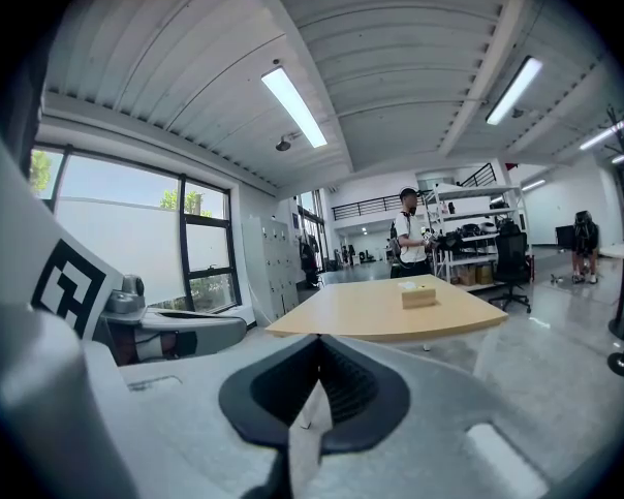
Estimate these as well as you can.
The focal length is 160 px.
is the small tissue box at (x=417, y=295) further away than 4 feet from cam Answer: nope
Tell me the distance from the camera to the spot at pixel (x=371, y=121). In feet, please. Answer: about 5.8 feet
Tell me which of the spot at pixel (x=216, y=308) and the spot at pixel (x=179, y=213) is more distant from the lens. Answer: the spot at pixel (x=216, y=308)
please estimate depth for the spot at pixel (x=264, y=277)
In feet, please. Answer: about 7.7 feet
how far away is the spot at pixel (x=397, y=207) from the small tissue box at (x=417, y=295)
In feet, please. Answer: about 15.7 feet
The spot at pixel (x=236, y=255) and the spot at pixel (x=179, y=213): distance? In feet, please. Answer: about 3.7 feet
Which one is closer to the lens, the spot at pixel (x=449, y=152) or the spot at pixel (x=397, y=207), in this image? Answer: the spot at pixel (x=449, y=152)
